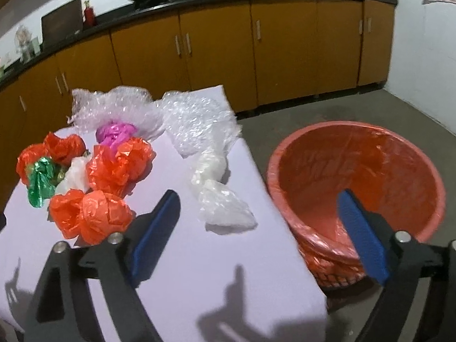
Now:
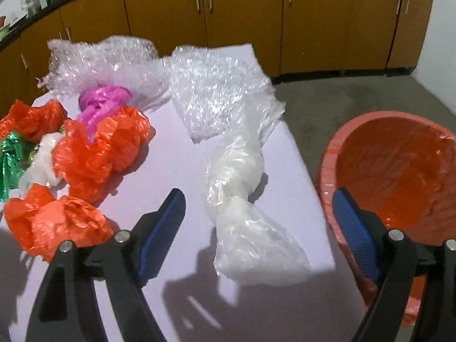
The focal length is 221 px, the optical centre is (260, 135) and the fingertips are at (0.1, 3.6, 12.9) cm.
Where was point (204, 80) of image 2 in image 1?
[187, 116]
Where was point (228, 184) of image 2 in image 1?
[203, 173]
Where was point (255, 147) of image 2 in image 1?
[220, 153]
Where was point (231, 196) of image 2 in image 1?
[206, 179]
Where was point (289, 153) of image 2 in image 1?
[244, 157]
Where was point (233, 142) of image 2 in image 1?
[205, 150]
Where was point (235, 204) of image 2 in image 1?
[207, 182]
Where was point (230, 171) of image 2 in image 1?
[205, 165]
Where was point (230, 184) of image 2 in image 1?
[205, 173]
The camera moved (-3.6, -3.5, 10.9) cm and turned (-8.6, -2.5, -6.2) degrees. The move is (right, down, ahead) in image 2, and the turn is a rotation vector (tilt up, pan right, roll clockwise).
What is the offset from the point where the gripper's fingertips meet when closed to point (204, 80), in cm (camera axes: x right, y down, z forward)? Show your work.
In image 1: (187, 116)
Lens distortion: small
Corrected for the turn = (187, 116) rotated by (8.6, 2.5, 6.2) degrees = (200, 75)
Disparity in y = 75 - 80 = -5 px, too small to triangulate
Depth ≈ 26.1 cm
Right of the camera ≈ -6.8 cm
Down from the camera ≈ -6.7 cm
Offset = (right, down, depth) - fingertips = (-6.8, -6.7, 26.1) - (0.1, 3.6, 12.9) = (-6.9, -10.3, 13.2) cm
Between the fingers? no
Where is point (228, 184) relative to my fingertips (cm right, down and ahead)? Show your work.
In image 1: (203, 173)
Lens distortion: small
Corrected for the turn = (203, 173) rotated by (8.6, 2.5, 6.2) degrees = (212, 134)
Disparity in y = 134 - 184 = -50 px
Pixels from centre = 134 - 135 = -1 px
Depth = (focal length × move down - pixels from centre × move ahead) / disparity = (221 × (-3.5) - (-1) × 10.9) / (-50) = (-773.5 - (-10.9)) / (-50) = -762.6 / (-50) = 15.3 cm
Right of the camera = (x - centre x) × depth / focal length = (228 - 260) × 15.3 / 221 = -2.2 cm
Down from the camera = (y - centre y) × depth / focal length = (184 - 135) × 15.3 / 221 = 3.4 cm
Offset = (right, down, depth) - fingertips = (-2.2, 3.4, 15.3) - (0.1, 3.6, 12.9) = (-2.3, -0.2, 2.4) cm
Between the fingers? no
